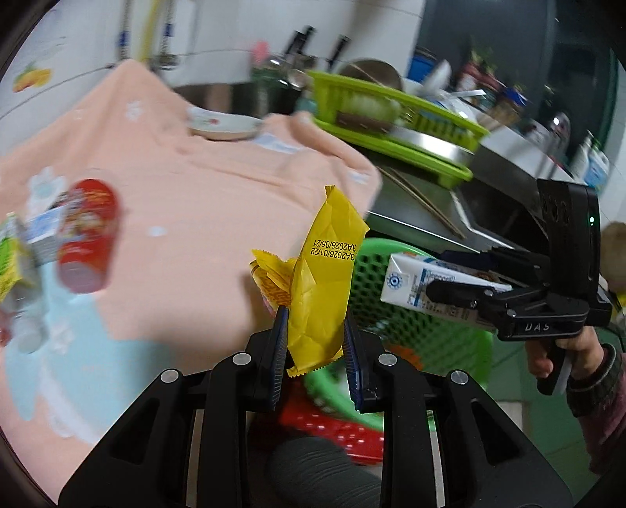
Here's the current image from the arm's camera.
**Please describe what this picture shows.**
A gripper holds a packet above a basket in a kitchen, while a person's hand operates a second gripper holding a small carton beside a cloth-covered surface.

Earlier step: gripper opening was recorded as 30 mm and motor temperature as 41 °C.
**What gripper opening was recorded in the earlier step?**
The recorded gripper opening was 30 mm.

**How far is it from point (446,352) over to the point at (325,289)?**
Looks like 31.6 centimetres.

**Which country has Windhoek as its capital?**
Namibia

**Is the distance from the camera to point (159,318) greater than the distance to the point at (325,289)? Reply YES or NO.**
YES.

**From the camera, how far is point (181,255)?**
Approximately 21.9 centimetres.

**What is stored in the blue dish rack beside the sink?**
The dish rack is green.

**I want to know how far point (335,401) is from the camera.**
It's 17.8 centimetres away.

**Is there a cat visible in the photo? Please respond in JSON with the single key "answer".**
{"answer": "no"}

